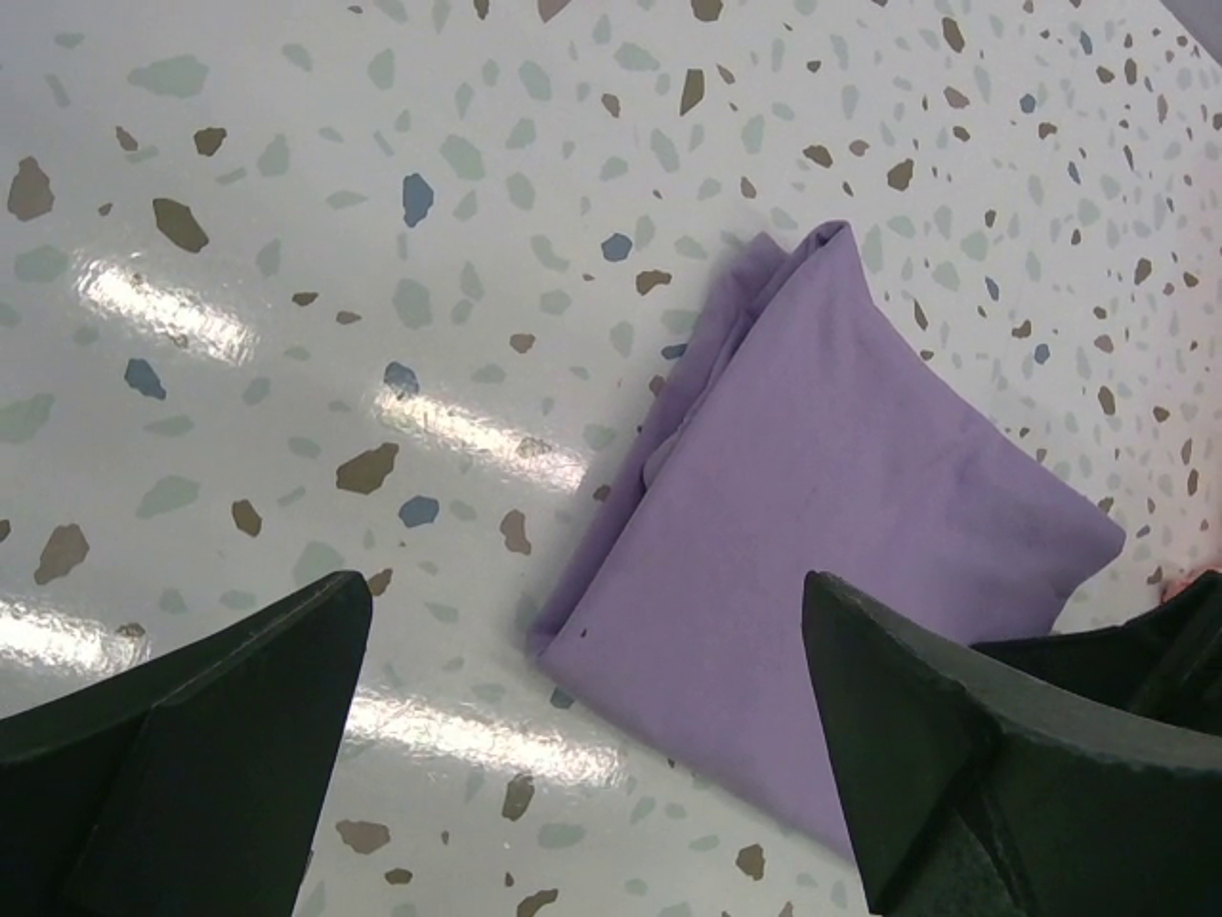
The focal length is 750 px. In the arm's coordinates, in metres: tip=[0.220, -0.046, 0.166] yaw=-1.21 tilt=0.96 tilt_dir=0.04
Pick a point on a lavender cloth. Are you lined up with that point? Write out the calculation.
Lavender cloth: pixel (804, 447)
Going straight down, the gripper lands at: (429, 542)
Gap right in the picture ≈ 0.153 m
Gap up in the picture ≈ 0.040 m
Picture right, in the arm's axes = (cos(yaw), sin(yaw)) = (cos(-1.21), sin(-1.21)) = (0.353, -0.936)
Picture up, in the arm's axes = (-sin(yaw), cos(yaw)) = (0.936, 0.353)
Move = gap right × picture right + gap up × picture up = 0.153 × (0.353, -0.936) + 0.040 × (0.936, 0.353) = (0.091, -0.129) m
New position = tip + move = (0.220, -0.046) + (0.091, -0.129) = (0.311, -0.175) m
Distance to move = √(0.091² + (-0.129)²) = 0.158 m
Lined up (within 0.02 m)? 0.158 ≥ 0.02, so no
